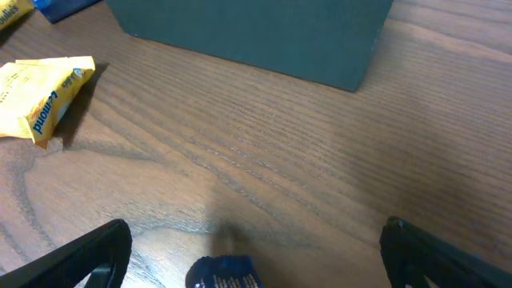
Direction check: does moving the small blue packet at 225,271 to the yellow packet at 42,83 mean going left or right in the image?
left

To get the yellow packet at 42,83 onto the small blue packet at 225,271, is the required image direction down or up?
down

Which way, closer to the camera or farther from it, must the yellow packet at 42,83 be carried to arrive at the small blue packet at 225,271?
closer

